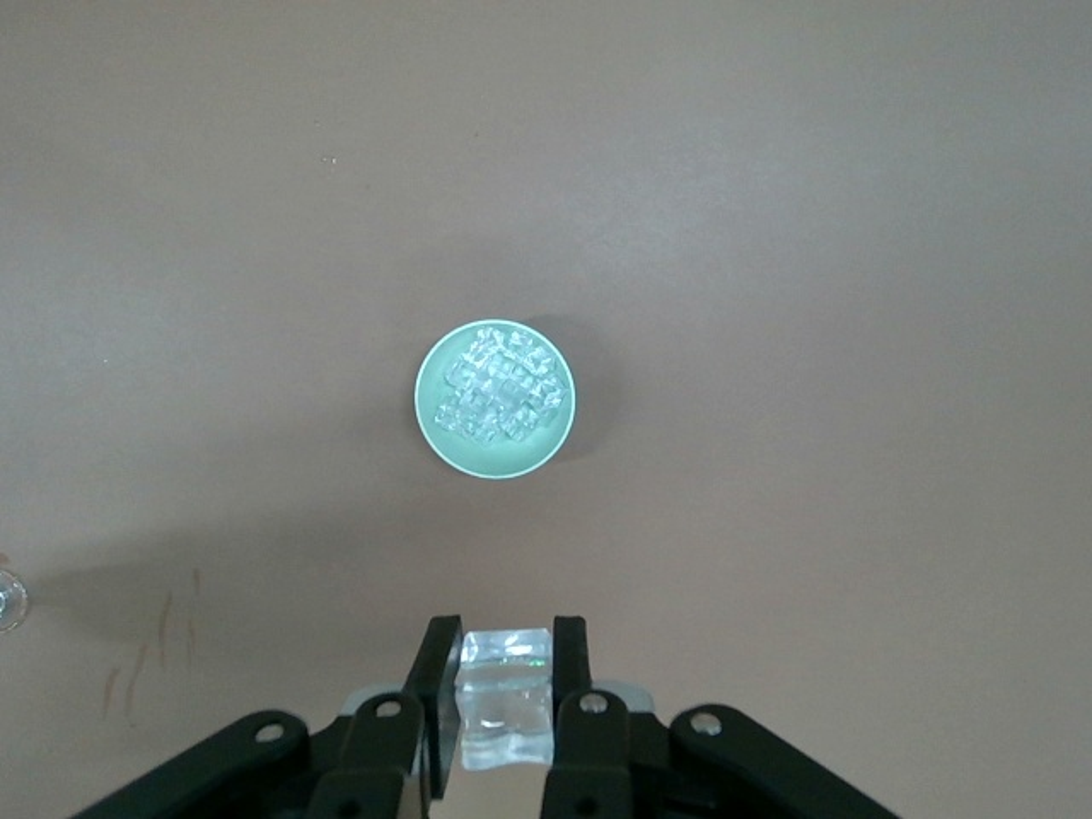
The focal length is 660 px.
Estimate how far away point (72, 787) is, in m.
0.688
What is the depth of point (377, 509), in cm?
62.6
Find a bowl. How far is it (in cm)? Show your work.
Position in the image: (422, 410)
Opposite edges: (413, 399), (575, 399)
Apparent size = 575 − 413 = 162 px
Actual size ≈ 13.7 cm
Distance from the camera = focal length × actual size ÷ apparent size = 660 × 13.7 ÷ 162 = 55.8 cm
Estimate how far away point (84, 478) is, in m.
0.629
